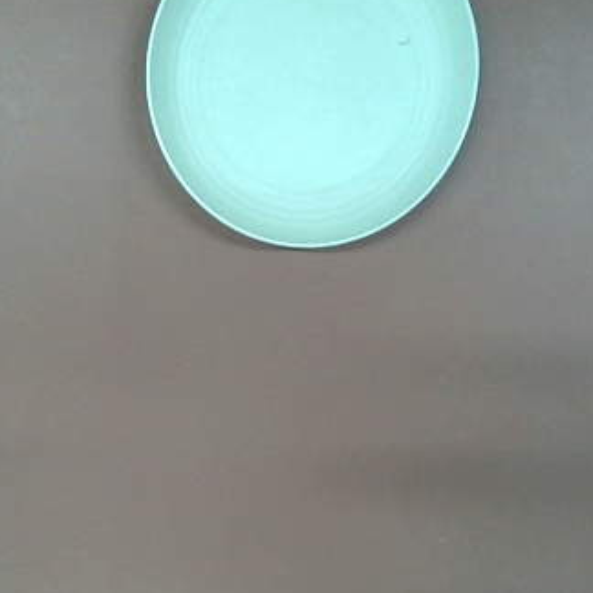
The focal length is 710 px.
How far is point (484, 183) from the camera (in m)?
0.508
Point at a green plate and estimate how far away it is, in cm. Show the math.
Location: (312, 88)
Edge pixels: (145, 97), (476, 97)
Span in the image = 476 - 145 = 331 px
Physical span ~ 22.8 cm
Depth = focal length * physical span / span in the image = 710 * 22.8 / 331 = 48.9 cm
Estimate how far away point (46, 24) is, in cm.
49.7
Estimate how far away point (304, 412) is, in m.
0.558
